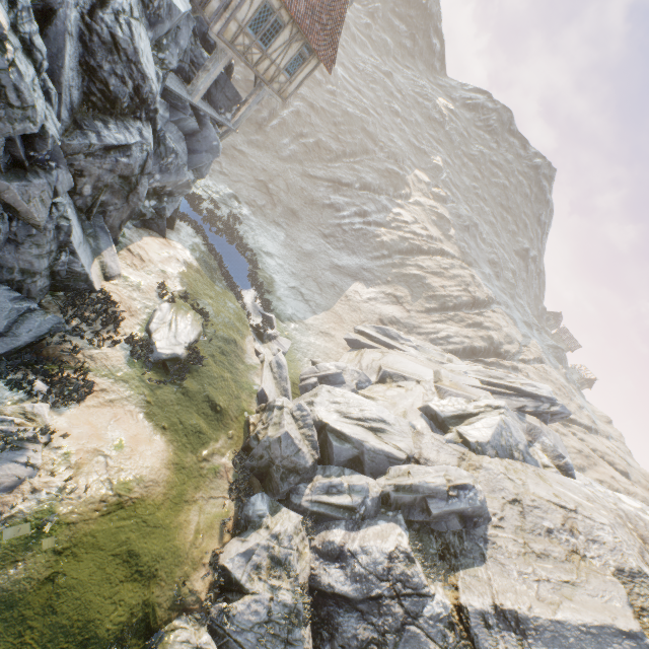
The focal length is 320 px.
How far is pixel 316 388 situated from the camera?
19.5m

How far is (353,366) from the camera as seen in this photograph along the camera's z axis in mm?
25297

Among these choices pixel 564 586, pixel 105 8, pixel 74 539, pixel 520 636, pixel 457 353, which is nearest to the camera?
pixel 74 539

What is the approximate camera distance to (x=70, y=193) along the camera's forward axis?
9.75 metres

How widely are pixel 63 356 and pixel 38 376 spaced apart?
923 millimetres

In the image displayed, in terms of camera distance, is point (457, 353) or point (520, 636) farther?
point (457, 353)

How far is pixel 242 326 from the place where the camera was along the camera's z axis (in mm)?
19281

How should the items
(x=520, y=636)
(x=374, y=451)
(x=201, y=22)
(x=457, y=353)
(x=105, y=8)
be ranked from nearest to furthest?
(x=105, y=8)
(x=520, y=636)
(x=374, y=451)
(x=201, y=22)
(x=457, y=353)

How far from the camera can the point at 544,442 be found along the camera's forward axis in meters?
20.3

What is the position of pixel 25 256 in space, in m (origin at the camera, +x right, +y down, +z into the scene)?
(-7.26, -1.66, 7.89)

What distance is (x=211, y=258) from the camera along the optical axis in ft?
70.1

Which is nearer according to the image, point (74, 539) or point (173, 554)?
point (74, 539)

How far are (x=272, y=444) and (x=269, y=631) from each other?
5.63 metres

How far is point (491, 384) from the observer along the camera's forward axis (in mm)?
25406

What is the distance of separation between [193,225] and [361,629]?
75.2 ft

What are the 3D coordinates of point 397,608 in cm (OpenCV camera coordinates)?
(237, 929, 1059)

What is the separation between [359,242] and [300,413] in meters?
28.1

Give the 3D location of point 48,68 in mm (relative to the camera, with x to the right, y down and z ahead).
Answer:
(-6353, -5887, 7461)

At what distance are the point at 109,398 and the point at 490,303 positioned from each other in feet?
171

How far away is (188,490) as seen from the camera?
10.8 meters

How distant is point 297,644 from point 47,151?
14.6 metres

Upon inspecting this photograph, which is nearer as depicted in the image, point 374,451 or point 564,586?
point 564,586

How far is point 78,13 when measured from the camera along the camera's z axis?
25.0 ft
